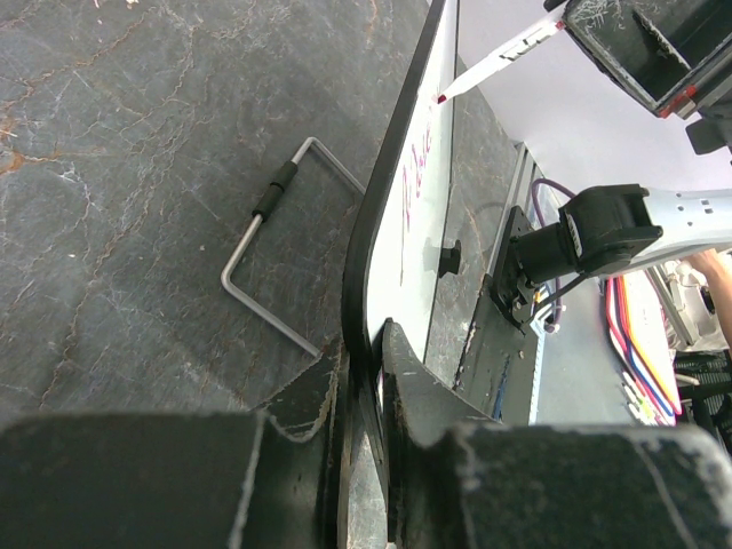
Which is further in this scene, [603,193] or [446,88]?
[603,193]

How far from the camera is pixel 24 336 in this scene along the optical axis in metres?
0.172

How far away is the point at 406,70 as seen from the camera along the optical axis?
0.514 m

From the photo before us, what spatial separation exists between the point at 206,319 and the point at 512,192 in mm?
532

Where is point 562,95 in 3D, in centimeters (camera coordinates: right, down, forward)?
(29.6, -28.2, 69.8)

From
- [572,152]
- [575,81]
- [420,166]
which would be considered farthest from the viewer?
[572,152]

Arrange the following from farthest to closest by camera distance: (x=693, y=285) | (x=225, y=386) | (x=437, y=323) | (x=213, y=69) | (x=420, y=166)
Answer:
(x=693, y=285) → (x=437, y=323) → (x=213, y=69) → (x=225, y=386) → (x=420, y=166)

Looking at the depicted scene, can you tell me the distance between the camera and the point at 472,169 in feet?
1.861

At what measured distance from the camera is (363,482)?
0.272 meters

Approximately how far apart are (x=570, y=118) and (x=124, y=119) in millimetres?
683

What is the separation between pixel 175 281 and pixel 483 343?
30.4 cm

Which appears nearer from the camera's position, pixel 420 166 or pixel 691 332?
pixel 420 166

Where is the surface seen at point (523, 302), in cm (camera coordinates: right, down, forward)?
(17.4, 3.1, 51.9)

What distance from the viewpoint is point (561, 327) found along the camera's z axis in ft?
2.020

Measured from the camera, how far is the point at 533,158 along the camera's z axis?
2.592 ft

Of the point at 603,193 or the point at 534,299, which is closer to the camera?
the point at 603,193

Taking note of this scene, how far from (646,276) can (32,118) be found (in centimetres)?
122.0

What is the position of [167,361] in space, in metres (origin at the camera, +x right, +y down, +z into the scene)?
(-0.096, 0.040, 0.209)

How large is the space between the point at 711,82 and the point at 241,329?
287mm

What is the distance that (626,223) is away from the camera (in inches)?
17.79

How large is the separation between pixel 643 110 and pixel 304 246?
645 mm

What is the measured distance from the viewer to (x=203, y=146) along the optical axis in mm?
264

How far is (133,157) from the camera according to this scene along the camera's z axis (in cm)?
22.9
